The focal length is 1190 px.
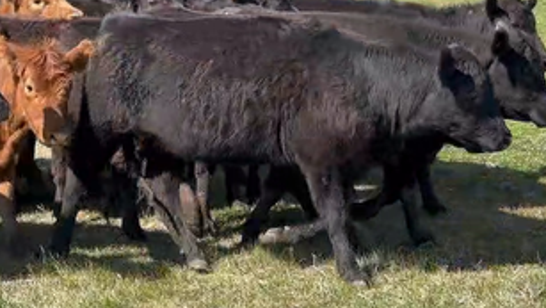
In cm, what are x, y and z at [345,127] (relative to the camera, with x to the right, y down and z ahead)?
(48, -18, 786)

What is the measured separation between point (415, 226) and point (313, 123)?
1.37 meters

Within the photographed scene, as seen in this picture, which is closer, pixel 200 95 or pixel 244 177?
pixel 200 95

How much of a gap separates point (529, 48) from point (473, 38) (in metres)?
0.63

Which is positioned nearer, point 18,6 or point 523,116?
point 523,116

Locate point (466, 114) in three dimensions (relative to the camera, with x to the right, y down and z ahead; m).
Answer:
(1.32, -0.27, 8.10)

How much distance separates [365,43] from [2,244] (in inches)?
123

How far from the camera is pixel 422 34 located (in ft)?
31.6

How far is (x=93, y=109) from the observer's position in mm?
8487

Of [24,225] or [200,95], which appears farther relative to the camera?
[24,225]

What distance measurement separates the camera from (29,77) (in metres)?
8.52

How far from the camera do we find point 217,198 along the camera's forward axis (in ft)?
36.5

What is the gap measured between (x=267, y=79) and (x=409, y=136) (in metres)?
1.08

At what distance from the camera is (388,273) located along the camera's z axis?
7725 millimetres

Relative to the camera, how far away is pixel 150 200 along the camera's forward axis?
8.72m

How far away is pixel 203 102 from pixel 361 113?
107 cm

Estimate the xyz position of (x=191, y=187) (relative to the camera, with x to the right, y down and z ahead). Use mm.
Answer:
(-631, 260, 9257)

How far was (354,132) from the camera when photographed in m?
7.88

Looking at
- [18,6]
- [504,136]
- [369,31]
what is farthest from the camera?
[18,6]

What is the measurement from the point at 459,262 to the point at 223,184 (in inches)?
165

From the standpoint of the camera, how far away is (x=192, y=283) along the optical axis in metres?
7.61

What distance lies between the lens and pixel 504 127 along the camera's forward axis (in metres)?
8.07

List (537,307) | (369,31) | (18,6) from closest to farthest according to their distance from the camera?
(537,307) → (369,31) → (18,6)
